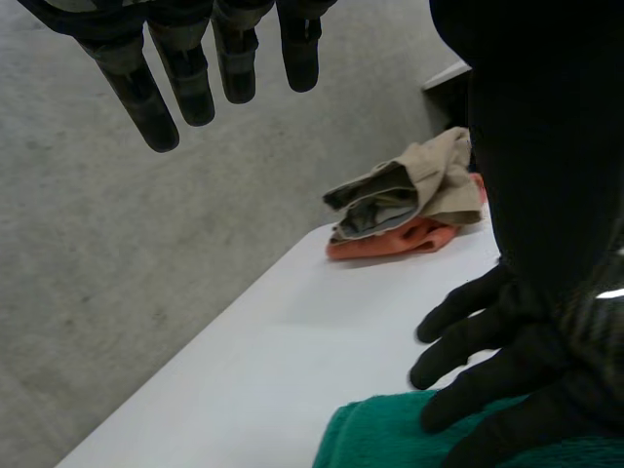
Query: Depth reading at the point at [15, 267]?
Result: Roughly 52.7 centimetres from the viewpoint.
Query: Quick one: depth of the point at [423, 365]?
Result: Estimated at 23.1 centimetres.
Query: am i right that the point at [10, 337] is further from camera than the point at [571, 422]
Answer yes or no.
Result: Yes.
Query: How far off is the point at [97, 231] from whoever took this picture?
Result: About 61.2 centimetres.
